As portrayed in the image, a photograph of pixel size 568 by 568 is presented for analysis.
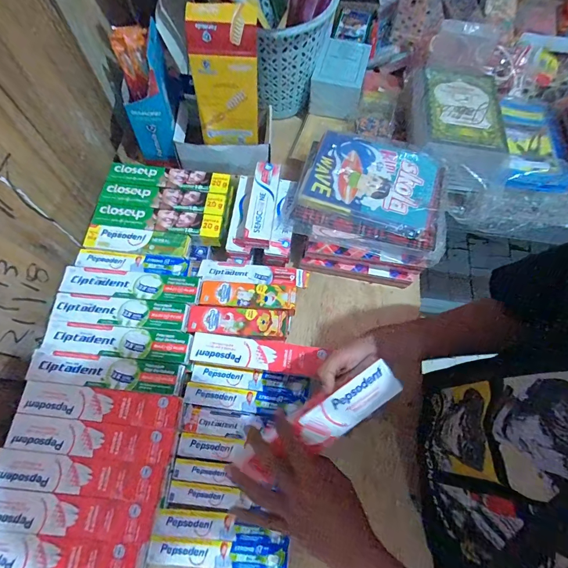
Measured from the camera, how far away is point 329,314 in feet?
2.063

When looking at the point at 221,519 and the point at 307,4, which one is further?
the point at 307,4

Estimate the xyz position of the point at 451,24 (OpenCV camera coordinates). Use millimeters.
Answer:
(327, -507, 664)

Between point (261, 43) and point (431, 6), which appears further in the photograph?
point (431, 6)

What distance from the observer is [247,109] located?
0.613 m

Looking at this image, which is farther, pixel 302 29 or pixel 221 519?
pixel 302 29

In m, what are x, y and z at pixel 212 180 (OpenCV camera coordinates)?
(-0.135, -0.196, 0.641)

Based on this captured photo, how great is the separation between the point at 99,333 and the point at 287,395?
1.017 ft

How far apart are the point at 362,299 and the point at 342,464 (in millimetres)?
282

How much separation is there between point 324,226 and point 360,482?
41.0 centimetres

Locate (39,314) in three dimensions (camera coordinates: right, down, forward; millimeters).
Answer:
(-400, 50, 556)

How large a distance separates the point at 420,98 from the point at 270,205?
35.2 centimetres

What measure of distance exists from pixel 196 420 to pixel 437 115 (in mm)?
680

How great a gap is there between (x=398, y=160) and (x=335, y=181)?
12.5cm

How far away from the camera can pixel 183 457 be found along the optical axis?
1.664 feet

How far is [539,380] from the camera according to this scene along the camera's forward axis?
283 mm

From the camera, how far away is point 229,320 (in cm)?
55.4

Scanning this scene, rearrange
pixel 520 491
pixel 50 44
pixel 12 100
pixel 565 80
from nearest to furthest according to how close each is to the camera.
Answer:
pixel 520 491, pixel 12 100, pixel 50 44, pixel 565 80

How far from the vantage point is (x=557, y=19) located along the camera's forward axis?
843 mm

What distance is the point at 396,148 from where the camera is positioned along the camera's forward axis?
61.4 centimetres

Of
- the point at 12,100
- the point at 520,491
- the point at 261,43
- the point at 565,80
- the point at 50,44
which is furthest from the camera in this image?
the point at 565,80

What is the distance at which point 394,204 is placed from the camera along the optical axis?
1.887ft

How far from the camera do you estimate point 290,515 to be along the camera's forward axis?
1.192ft
